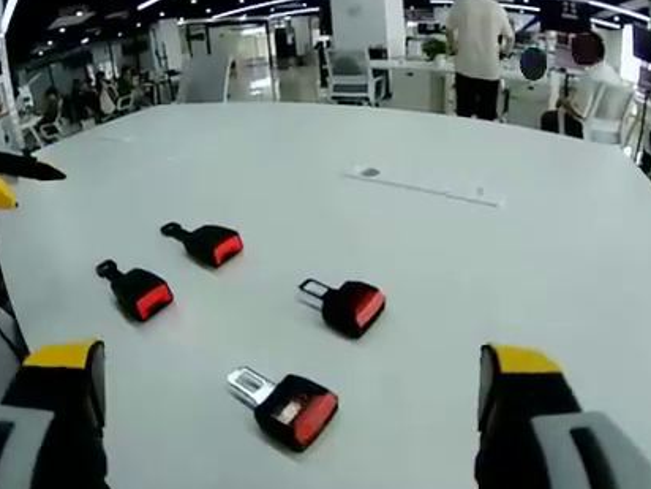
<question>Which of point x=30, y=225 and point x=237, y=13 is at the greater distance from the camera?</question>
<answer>Point x=237, y=13</answer>
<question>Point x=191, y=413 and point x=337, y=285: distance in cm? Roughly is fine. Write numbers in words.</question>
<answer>Twenty centimetres</answer>
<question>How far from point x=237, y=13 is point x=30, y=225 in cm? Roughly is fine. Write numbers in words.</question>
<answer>Six hundred sixty-seven centimetres</answer>
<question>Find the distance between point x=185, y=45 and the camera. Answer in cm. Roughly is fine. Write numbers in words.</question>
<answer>Five hundred fourteen centimetres</answer>
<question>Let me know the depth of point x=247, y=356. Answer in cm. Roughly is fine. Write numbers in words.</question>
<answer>Twenty-nine centimetres</answer>
